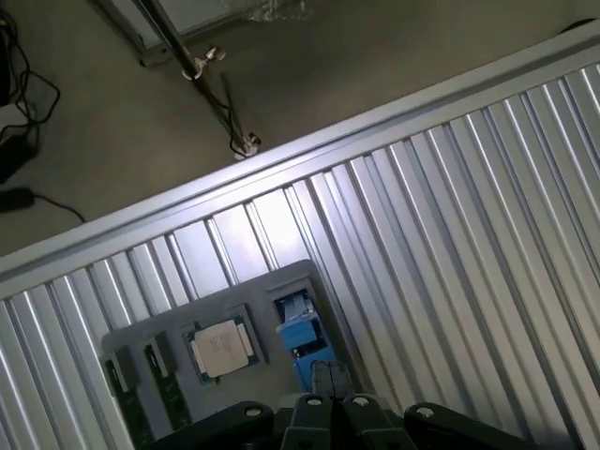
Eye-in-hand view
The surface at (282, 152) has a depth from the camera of 342 millimetres.
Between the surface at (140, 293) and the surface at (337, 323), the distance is 182 millimetres.
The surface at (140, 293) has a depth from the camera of 337 millimetres.
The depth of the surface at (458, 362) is 335 millimetres.
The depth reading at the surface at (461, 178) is 343 millimetres.
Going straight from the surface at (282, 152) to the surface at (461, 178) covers 169 millimetres.
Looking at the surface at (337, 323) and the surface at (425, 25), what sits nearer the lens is the surface at (337, 323).
